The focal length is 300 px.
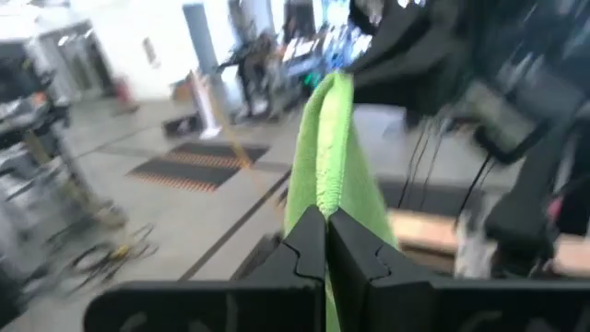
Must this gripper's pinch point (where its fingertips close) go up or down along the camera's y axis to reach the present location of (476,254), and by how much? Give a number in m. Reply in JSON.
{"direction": "down", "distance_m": 0.141}

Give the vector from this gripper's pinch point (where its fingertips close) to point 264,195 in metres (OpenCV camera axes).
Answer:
(-0.293, 0.206, 2.437)

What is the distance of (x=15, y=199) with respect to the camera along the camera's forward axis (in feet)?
9.601

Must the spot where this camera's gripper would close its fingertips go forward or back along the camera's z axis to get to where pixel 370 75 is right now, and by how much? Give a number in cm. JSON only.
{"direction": "forward", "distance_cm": 9.8}

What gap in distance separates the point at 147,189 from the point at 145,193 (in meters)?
0.077

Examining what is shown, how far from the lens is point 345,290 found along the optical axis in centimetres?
7.8

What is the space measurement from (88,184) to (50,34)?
331.1cm

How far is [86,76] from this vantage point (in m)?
5.040

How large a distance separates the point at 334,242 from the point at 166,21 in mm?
5597

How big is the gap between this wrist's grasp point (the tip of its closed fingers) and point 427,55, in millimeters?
149

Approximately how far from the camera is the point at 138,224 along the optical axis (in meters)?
2.457

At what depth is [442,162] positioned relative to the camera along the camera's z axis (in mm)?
2648

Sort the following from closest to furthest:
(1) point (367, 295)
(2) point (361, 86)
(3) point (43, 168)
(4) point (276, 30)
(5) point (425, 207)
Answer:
1. (1) point (367, 295)
2. (2) point (361, 86)
3. (5) point (425, 207)
4. (3) point (43, 168)
5. (4) point (276, 30)

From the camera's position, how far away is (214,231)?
87.12 inches

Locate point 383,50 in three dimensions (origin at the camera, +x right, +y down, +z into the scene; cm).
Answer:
(6.1, -8.3, 20.8)

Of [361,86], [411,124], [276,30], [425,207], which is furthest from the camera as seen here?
[276,30]

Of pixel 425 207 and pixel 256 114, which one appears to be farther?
pixel 256 114

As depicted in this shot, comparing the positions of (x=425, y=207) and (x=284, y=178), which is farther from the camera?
(x=284, y=178)

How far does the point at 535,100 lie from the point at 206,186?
2.849 meters

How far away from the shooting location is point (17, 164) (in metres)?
2.853

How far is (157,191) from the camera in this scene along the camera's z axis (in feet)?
9.533

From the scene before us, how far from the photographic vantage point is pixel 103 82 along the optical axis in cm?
517.9

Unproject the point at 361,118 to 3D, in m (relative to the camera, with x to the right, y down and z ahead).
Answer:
(0.841, -0.653, 3.893)

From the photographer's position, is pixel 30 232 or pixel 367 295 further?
pixel 30 232

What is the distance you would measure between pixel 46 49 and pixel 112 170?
288.2 cm

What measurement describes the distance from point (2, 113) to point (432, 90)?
2710 mm

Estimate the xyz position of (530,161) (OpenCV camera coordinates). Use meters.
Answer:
(0.363, -0.010, 0.460)
